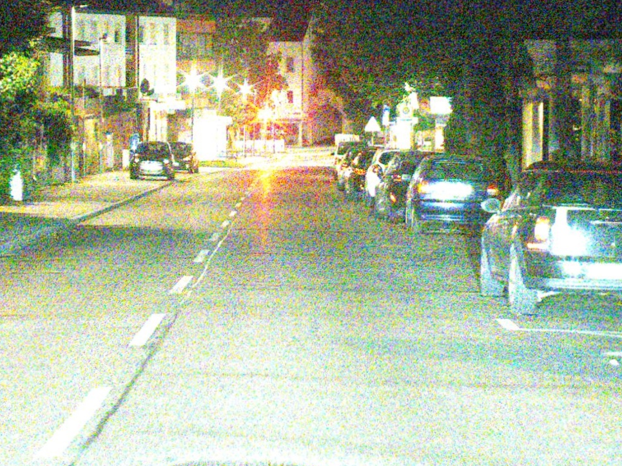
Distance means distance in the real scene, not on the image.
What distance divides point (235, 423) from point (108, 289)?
12.0 meters

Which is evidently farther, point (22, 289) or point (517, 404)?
point (22, 289)

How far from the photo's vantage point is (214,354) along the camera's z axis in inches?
637

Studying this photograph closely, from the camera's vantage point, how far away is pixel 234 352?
53.7ft

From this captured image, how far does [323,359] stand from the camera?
1597 centimetres

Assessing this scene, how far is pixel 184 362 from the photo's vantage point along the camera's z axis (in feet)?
51.4

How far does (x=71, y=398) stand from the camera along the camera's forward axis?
1333 centimetres

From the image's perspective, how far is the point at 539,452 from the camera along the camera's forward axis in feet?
36.8

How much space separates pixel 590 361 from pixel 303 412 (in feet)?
14.3

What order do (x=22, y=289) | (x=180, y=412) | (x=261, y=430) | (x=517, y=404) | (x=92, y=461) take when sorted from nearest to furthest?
(x=92, y=461)
(x=261, y=430)
(x=180, y=412)
(x=517, y=404)
(x=22, y=289)

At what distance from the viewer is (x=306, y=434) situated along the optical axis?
11.6 meters

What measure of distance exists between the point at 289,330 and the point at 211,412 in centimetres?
586

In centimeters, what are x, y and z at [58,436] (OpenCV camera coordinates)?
(-130, 104, 1137)

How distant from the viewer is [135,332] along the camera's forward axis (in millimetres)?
18103

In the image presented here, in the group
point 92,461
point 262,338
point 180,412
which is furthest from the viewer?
point 262,338

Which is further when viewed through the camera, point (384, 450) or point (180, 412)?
point (180, 412)

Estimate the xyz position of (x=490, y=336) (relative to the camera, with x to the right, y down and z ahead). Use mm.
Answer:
(1484, 855, 18271)

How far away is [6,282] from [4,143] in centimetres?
2393

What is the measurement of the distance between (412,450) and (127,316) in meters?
9.06

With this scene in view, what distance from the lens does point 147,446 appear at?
11.0m

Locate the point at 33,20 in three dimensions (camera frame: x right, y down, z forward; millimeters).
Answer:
(-4895, -3720, 38807)

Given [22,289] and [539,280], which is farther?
[22,289]

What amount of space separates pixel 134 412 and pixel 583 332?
7.41 meters
